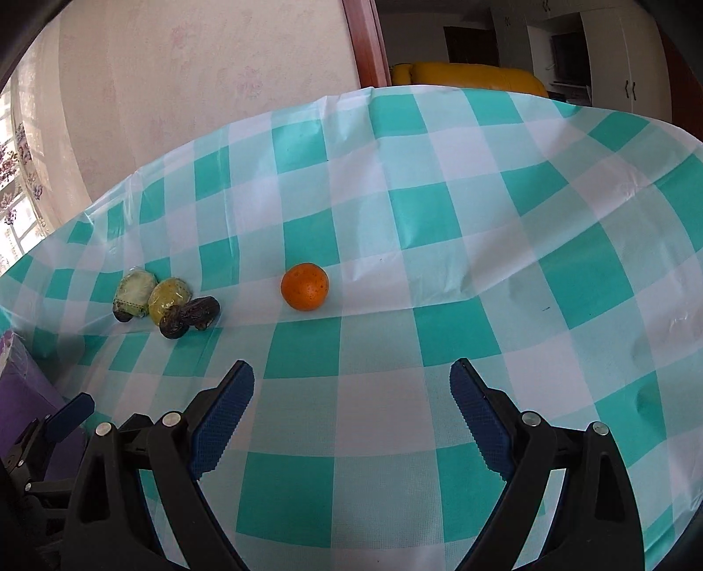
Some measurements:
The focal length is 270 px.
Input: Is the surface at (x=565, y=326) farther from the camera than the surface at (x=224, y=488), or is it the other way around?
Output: the surface at (x=565, y=326)
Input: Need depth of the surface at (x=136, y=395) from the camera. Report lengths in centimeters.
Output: 18.1 cm
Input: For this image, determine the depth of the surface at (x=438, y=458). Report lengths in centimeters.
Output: 12.2 cm
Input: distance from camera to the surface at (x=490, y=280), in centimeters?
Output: 19.4 cm
